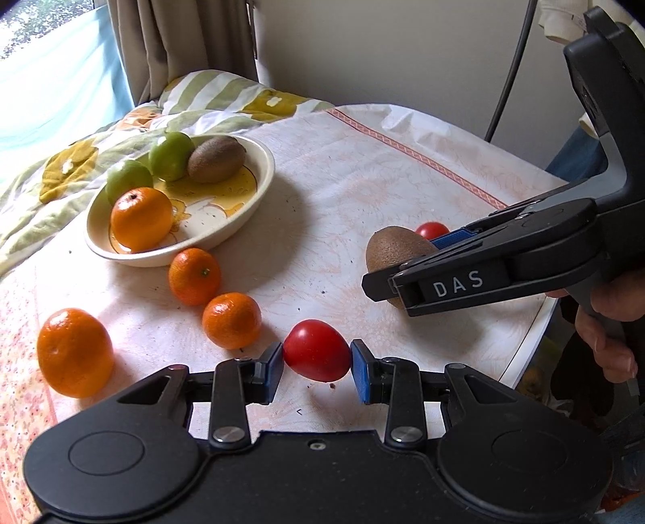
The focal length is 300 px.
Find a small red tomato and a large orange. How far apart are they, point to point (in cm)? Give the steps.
Small red tomato: at (317, 352), depth ~ 13.5 cm
Large orange: at (75, 352), depth ~ 13.7 cm
Gap in the image plane ~ 15.1 cm
Depth gap = 13.7 - 13.5 = 0.2 cm
Distance = sqrt(gap in the image plane**2 + depth gap**2) = sqrt(15.1**2 + 0.2**2) = 15.1 cm
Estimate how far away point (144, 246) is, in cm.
22.2
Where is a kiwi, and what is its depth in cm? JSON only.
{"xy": [218, 159], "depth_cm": 26.5}
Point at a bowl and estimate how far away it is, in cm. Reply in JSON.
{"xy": [209, 211], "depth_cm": 26.4}
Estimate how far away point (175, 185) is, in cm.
29.4
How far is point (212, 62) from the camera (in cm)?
105.4
